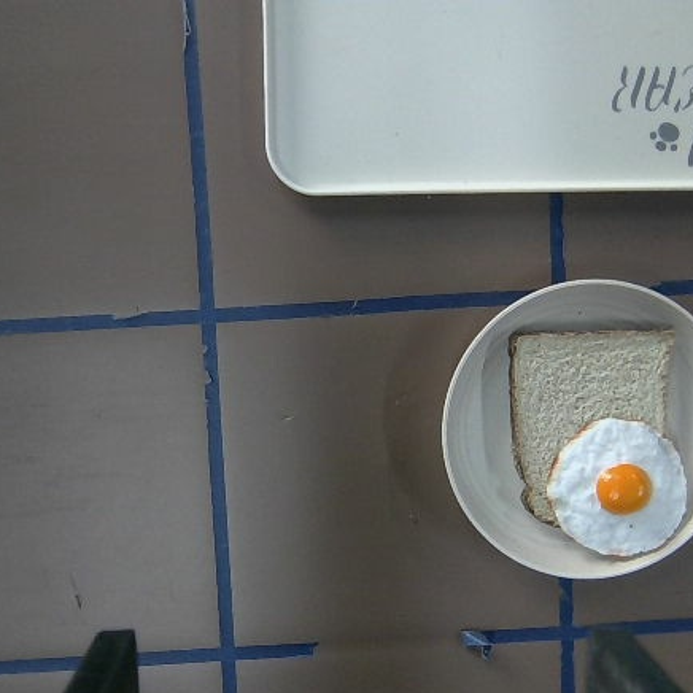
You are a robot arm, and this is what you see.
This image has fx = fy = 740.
To fit around the fried egg, the fingers should spread 9.3 cm.
